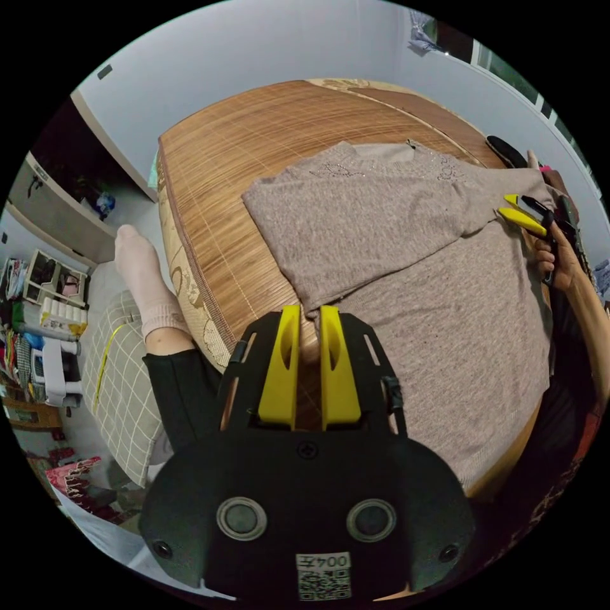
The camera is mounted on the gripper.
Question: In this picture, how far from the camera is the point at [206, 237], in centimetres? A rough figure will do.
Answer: 27 centimetres

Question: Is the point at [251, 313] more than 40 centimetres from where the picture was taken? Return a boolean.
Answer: false

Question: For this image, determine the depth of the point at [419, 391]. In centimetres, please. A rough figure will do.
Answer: 20 centimetres

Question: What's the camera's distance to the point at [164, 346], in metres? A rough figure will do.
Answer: 0.24 metres

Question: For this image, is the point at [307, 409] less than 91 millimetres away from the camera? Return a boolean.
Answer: false

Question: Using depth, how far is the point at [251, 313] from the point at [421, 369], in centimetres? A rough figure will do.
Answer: 24 centimetres

